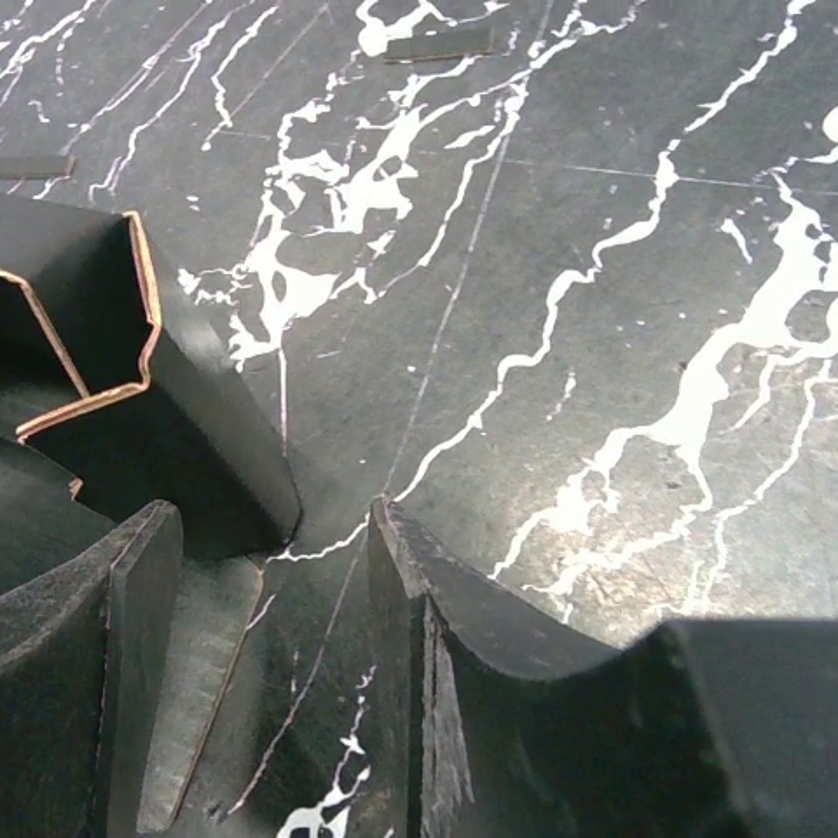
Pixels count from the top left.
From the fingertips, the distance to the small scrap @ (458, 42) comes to 5.7 inches.
